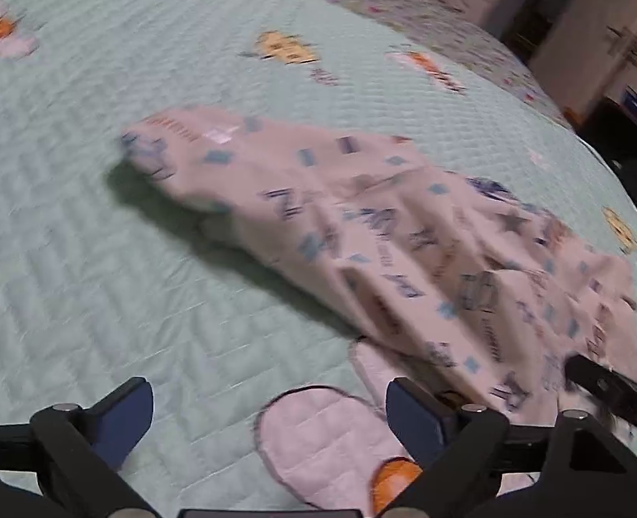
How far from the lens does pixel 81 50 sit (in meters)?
0.34

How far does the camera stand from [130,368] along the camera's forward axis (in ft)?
0.62

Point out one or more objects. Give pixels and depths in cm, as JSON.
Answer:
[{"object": "green bed cover", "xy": [28, 193], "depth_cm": 22.3}]

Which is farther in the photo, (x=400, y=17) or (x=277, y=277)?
(x=400, y=17)

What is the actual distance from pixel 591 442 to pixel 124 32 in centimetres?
47.7

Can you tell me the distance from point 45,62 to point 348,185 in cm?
26.7

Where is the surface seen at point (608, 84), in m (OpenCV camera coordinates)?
(1.691, -1.002, 2.169)

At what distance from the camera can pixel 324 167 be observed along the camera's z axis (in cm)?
30.9

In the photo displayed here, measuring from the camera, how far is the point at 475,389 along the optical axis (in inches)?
9.50

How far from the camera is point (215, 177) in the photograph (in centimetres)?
25.0

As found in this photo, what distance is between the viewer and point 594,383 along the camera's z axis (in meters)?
0.28

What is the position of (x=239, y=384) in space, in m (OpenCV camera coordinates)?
(-0.036, 0.058, 0.210)

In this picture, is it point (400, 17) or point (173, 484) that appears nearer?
point (173, 484)

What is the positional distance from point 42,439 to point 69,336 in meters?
0.12

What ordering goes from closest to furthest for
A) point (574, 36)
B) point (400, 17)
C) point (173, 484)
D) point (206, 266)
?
point (173, 484) < point (206, 266) < point (400, 17) < point (574, 36)

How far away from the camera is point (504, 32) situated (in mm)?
3920

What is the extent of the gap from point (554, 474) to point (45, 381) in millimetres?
185

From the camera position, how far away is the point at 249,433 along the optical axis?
19.5 centimetres
